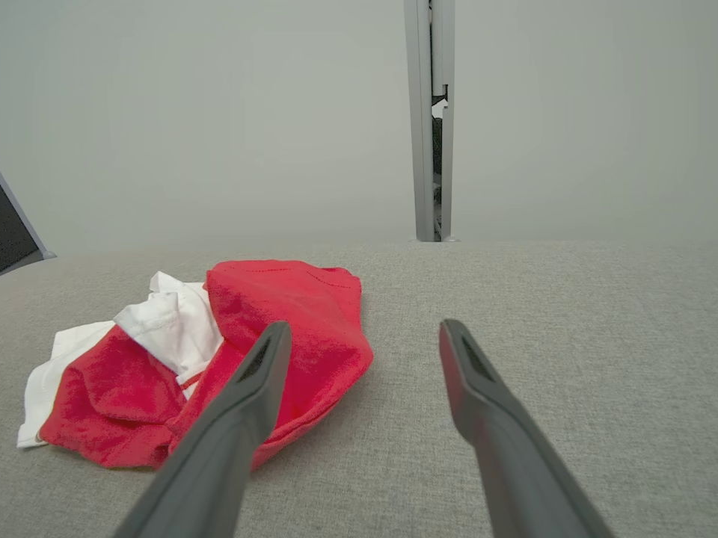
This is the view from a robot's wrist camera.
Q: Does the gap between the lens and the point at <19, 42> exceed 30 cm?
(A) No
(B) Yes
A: B
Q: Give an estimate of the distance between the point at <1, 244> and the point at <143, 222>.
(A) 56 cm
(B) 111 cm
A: B
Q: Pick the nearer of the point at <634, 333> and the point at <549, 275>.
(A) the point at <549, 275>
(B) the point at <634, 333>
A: B
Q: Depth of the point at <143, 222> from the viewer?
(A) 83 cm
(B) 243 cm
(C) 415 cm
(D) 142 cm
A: A
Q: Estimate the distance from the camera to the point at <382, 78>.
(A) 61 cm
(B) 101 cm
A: A
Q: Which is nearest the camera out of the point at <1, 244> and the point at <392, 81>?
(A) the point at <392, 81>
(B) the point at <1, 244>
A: A
